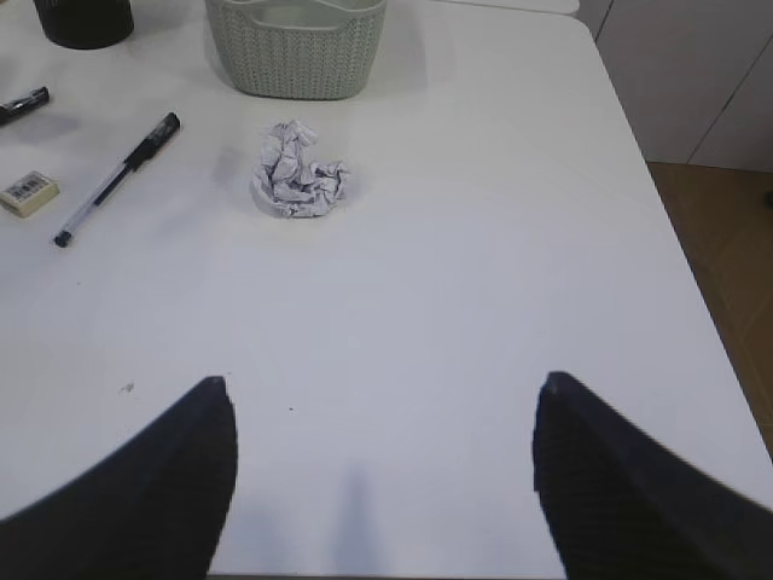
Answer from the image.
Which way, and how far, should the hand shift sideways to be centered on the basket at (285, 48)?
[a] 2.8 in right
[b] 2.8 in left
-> b
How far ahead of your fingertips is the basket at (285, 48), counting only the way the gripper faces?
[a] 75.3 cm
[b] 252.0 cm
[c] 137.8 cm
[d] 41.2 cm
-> d
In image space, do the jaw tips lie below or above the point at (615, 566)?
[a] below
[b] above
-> b
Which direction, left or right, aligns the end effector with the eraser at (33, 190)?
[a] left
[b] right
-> a
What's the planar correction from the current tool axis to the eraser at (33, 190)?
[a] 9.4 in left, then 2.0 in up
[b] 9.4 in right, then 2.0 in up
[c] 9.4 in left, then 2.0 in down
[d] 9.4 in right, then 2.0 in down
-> c
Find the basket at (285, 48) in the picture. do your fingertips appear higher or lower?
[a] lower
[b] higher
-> a
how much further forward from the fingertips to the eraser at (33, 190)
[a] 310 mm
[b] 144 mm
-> a
